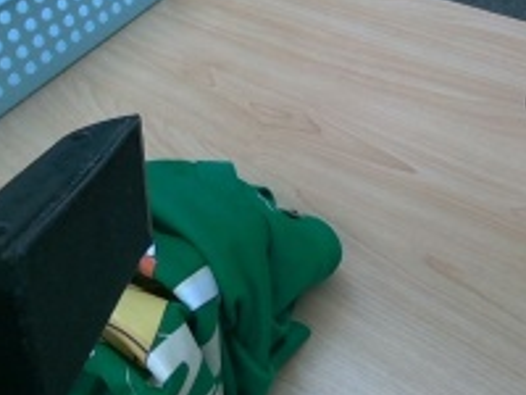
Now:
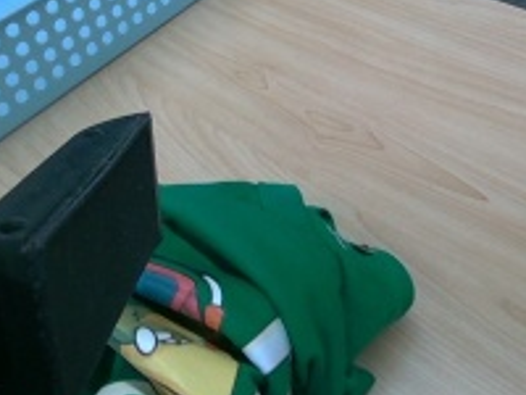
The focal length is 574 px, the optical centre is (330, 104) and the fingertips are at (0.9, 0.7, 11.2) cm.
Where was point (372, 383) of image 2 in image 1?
[307, 335]
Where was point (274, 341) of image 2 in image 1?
[202, 283]
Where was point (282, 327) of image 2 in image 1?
[210, 273]
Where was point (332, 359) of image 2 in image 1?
[259, 302]
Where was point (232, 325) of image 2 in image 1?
[164, 271]
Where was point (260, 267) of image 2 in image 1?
[191, 225]
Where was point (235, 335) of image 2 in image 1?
[166, 279]
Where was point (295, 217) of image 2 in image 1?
[228, 186]
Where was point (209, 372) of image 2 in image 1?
[142, 308]
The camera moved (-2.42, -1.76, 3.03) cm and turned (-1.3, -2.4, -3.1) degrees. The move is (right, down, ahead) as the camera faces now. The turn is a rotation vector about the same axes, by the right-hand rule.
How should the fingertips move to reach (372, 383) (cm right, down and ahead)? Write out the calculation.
In image 1: (307, 335)
Lens distortion: small
Without the rotation = (307, 335) rotated by (1.3, 2.4, 3.1) degrees = (319, 319)
Shift in y = 319 - 383 = -64 px
Pixels from centre = 319 - 104 = 215 px
Depth = (focal length * move down - pixels from centre * move ahead) / shift = (574 * (-1.76) - 215 * 3.03) / (-64) = (-1010.24 - 651.45) / (-64) = -1661.69 / (-64) = 26.0 cm
Right of the camera = (x - centre x) * depth / focal length = (372 - 330) * 26.0 / 574 = 1.9 cm
Down from the camera = (y - centre y) * depth / focal length = (383 - 104) * 26.0 / 574 = 12.6 cm
From the fingertips = (right, down, depth) - fingertips = (1.9, 12.6, 26.0) - (0.9, 0.7, 11.2) = (1.0, 11.9, 14.8) cm
Would the fingertips close on that exact spot? no
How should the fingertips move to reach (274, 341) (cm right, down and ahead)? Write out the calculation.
In image 1: (202, 283)
Lens distortion: small
Without the rotation = (202, 283) rotated by (1.3, 2.4, 3.1) degrees = (219, 261)
Shift in y = 261 - 341 = -80 px
Pixels from centre = 261 - 104 = 157 px
Depth = (focal length * move down - pixels from centre * move ahead) / shift = (574 * (-1.76) - 157 * 3.03) / (-80) = (-1010.24 - 475.71) / (-80) = -1485.95 / (-80) = 18.6 cm
Right of the camera = (x - centre x) * depth / focal length = (274 - 330) * 18.6 / 574 = -1.8 cm
Down from the camera = (y - centre y) * depth / focal length = (341 - 104) * 18.6 / 574 = 7.7 cm
From the fingertips = (right, down, depth) - fingertips = (-1.8, 7.7, 18.6) - (0.9, 0.7, 11.2) = (-2.7, 7.0, 7.4) cm
Would the fingertips close on that exact spot? no
